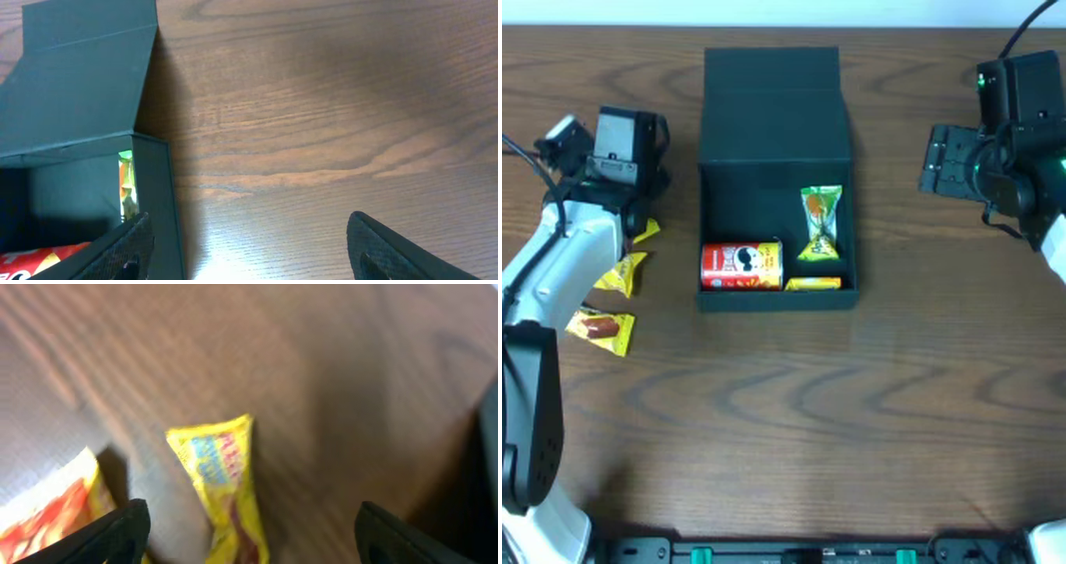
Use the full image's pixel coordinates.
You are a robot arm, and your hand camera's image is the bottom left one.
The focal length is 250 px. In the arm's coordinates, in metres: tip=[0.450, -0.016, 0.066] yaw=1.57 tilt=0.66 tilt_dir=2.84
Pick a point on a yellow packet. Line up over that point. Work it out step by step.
Yellow packet: at (222, 479)
Spot straight below the gripper: (229, 498)
Gap right in the image ≈ -0.005 m
Gap up in the image ≈ 0.010 m
Image right, in the arm's axes = (cos(yaw), sin(yaw)) = (cos(1.57), sin(1.57)) = (0.001, 1.000)
Image up, in the arm's axes = (-sin(yaw), cos(yaw)) = (-1.000, 0.001)
Move = gap right × image right + gap up × image up = -0.005 × (0.001, 1.000) + 0.010 × (-1.000, 0.001) = (-0.010, -0.005) m
New position = tip + move = (0.450, -0.016) + (-0.010, -0.005) = (0.440, -0.021) m
Length of the move = √((-0.010)² + (-0.005)²) = 0.011 m
Already lined up (within 0.02 m)? 0.011 < 0.02, so yes
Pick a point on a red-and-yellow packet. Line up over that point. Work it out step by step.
Red-and-yellow packet: at (47, 510)
Spot straight below the gripper: (229, 498)
Gap right in the image ≈ -0.090 m
Gap up in the image ≈ -0.005 m
Image right, in the arm's axes = (cos(yaw), sin(yaw)) = (cos(1.57), sin(1.57)) = (0.001, 1.000)
Image up, in the arm's axes = (-sin(yaw), cos(yaw)) = (-1.000, 0.001)
Move = gap right × image right + gap up × image up = -0.090 × (0.001, 1.000) + (-0.005) × (-1.000, 0.001) = (0.005, -0.090) m
New position = tip + move = (0.450, -0.016) + (0.005, -0.090) = (0.455, -0.106) m
Length of the move = √(0.005² + (-0.090)²) = 0.090 m
Already lined up (within 0.02 m)? 0.090 ≥ 0.02, so no
